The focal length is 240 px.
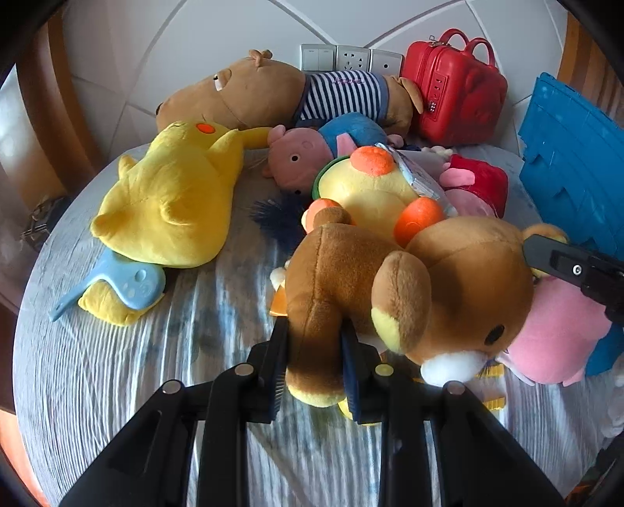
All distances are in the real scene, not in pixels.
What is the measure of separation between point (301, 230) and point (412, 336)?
0.196 metres

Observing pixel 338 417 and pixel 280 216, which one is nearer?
pixel 338 417

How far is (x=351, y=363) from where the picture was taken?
0.083 meters

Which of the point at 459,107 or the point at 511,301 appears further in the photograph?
the point at 459,107

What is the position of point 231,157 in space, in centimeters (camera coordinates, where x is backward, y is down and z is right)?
(-23.2, -11.5, -8.7)

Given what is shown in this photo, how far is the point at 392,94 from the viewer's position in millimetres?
328

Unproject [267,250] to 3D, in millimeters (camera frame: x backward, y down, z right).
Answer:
(-271, -15, -50)

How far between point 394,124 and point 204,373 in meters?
0.483

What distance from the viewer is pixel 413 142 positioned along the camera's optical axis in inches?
16.72

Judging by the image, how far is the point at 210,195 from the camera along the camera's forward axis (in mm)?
207

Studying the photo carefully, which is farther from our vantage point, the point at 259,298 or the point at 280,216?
the point at 280,216

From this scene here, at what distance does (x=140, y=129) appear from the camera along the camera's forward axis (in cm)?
46.9

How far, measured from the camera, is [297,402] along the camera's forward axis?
0.610 ft

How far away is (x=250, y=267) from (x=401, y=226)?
162mm

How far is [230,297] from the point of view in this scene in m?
0.236

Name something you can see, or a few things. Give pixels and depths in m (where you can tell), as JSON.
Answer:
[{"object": "striped shirt", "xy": [343, 95], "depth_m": 0.330}, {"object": "bed", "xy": [117, 371]}, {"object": "yellow plush", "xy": [167, 202], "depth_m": 0.170}, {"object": "yellow-orange plush", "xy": [374, 187], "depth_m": 0.211}, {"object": "blue crate", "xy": [573, 155]}, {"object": "red case", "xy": [456, 89], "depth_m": 0.290}]

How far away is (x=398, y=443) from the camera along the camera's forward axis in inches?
1.84

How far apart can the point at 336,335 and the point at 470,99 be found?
50.5 centimetres
